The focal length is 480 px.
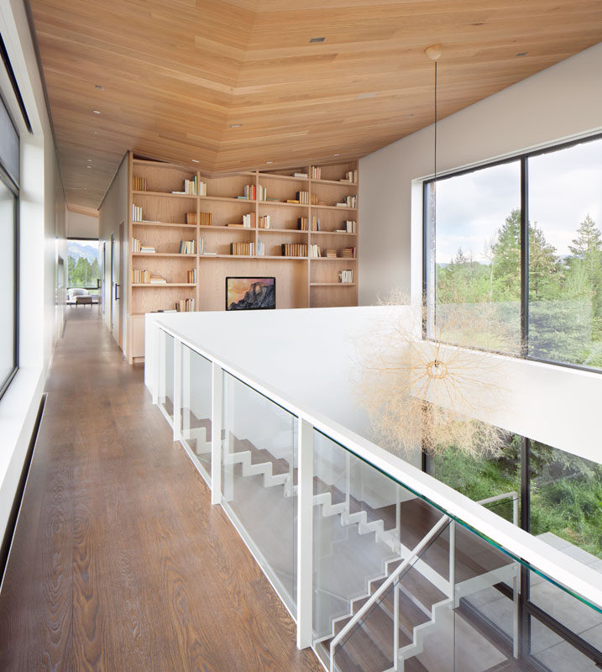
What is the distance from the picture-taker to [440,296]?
22.0ft

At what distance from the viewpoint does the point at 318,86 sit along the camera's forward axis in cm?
459

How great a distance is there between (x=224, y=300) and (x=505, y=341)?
14.5ft

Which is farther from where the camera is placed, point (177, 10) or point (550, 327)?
point (550, 327)

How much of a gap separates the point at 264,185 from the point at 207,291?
6.67 ft

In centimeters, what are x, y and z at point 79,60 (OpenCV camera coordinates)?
(-187, -233, 401)

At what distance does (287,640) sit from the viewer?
1.72m

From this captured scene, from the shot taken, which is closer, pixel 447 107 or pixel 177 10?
pixel 177 10

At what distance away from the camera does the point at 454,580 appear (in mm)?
984

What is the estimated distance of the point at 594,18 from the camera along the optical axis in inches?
151

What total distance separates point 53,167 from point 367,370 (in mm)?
5152

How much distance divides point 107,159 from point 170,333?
16.3 ft

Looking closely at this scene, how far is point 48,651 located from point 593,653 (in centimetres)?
171

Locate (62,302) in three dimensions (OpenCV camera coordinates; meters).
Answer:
(-5.50, -0.76, 11.01)

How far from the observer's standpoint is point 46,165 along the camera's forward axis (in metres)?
4.83

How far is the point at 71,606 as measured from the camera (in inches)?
73.6

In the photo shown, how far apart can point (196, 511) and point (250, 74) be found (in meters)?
3.44

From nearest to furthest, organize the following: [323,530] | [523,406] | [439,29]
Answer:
[323,530] → [439,29] → [523,406]

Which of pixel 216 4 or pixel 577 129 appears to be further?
pixel 577 129

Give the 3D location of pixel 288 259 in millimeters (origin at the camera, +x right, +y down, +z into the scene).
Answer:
(-222, -1331, 8409)

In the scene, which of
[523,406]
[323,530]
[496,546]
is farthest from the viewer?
[523,406]

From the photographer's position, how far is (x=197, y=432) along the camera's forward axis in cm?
322

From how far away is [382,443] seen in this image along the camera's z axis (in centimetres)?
744
